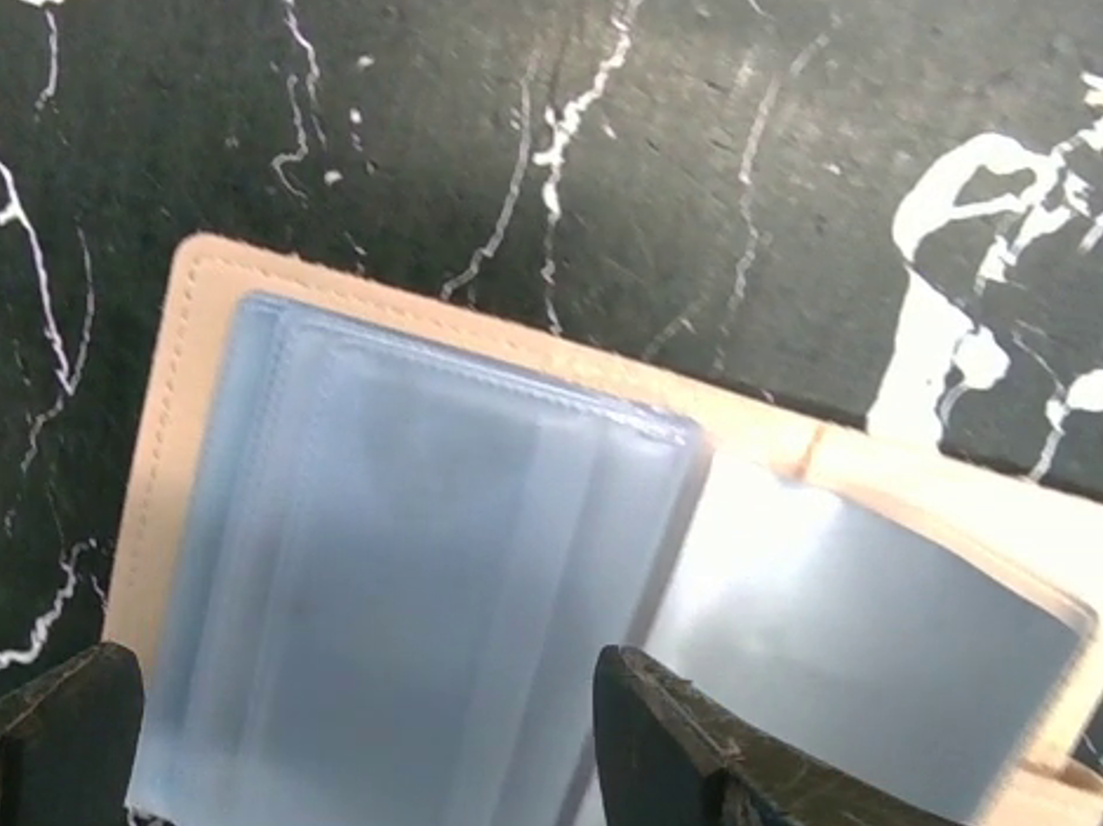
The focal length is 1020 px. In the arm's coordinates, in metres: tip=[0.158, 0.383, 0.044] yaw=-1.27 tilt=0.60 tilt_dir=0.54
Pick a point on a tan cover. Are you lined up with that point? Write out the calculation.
Tan cover: pixel (1087, 556)
Spot straight below the gripper: (386, 614)
Offset right in the image ≈ 0.109 m
Offset up in the image ≈ 0.013 m
Image right, in the arm's axes = (cos(yaw), sin(yaw)) = (cos(-1.27), sin(-1.27)) = (0.296, -0.955)
Image up, in the arm's axes = (-sin(yaw), cos(yaw)) = (0.955, 0.296)
Move = offset right * image right + offset up * image up = 0.109 * (0.296, -0.955) + 0.013 * (0.955, 0.296) = (0.045, -0.100) m
Target = tip + move = (0.158, 0.383) + (0.045, -0.100) = (0.203, 0.283) m
Distance to move = sqrt(0.045^2 + (-0.100)^2) = 0.110 m
Lined up (within 0.02 m)? 0.110 >= 0.02, so no
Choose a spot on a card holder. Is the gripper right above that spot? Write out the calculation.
Card holder: pixel (443, 497)
Spot straight below the gripper: (386, 614)
Offset right in the image ≈ 0.009 m
Offset up in the image ≈ 0.020 m
Image right, in the arm's axes = (cos(yaw), sin(yaw)) = (cos(-1.27), sin(-1.27)) = (0.296, -0.955)
Image up, in the arm's axes = (-sin(yaw), cos(yaw)) = (0.955, 0.296)
Move = offset right * image right + offset up * image up = 0.009 * (0.296, -0.955) + 0.020 * (0.955, 0.296) = (0.022, -0.003) m
Target = tip + move = (0.158, 0.383) + (0.022, -0.003) = (0.180, 0.380) m
Distance to move = sqrt(0.022^2 + (-0.003)^2) = 0.022 m
Lined up (within 0.02 m)? 0.022 >= 0.02, so no
